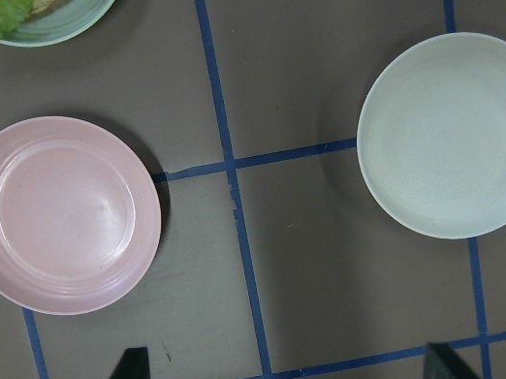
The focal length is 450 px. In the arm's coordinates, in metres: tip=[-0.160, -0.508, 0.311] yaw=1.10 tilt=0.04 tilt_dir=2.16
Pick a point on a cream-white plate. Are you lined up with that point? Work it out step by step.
Cream-white plate: at (457, 136)
Spot straight below the gripper: (256, 225)
Error right in the picture: about 0.208 m
Error up in the picture: about 0.089 m
Picture right, in the arm's axes = (cos(yaw), sin(yaw)) = (cos(1.10), sin(1.10)) = (0.454, 0.891)
Picture up, in the arm's axes = (-sin(yaw), cos(yaw)) = (-0.891, 0.454)
Move = error right * picture right + error up * picture up = 0.208 * (0.454, 0.891) + 0.089 * (-0.891, 0.454) = (0.015, 0.226) m
Target = tip + move = (-0.160, -0.508) + (0.015, 0.226) = (-0.145, -0.282) m
Length of the move = sqrt(0.015^2 + 0.226^2) = 0.226 m
Lined up (within 0.02 m)? 0.226 >= 0.02, so no
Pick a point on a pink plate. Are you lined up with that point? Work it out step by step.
Pink plate: at (58, 214)
Spot straight below the gripper: (256, 225)
Error right in the picture: about -0.208 m
Error up in the picture: about 0.016 m
Picture right, in the arm's axes = (cos(yaw), sin(yaw)) = (cos(1.10), sin(1.10)) = (0.454, 0.891)
Picture up, in the arm's axes = (-sin(yaw), cos(yaw)) = (-0.891, 0.454)
Move = error right * picture right + error up * picture up = -0.208 * (0.454, 0.891) + 0.016 * (-0.891, 0.454) = (-0.109, -0.178) m
Target = tip + move = (-0.160, -0.508) + (-0.109, -0.178) = (-0.269, -0.686) m
Length of the move = sqrt((-0.109)^2 + (-0.178)^2) = 0.209 m
Lined up (within 0.02 m)? 0.209 >= 0.02, so no
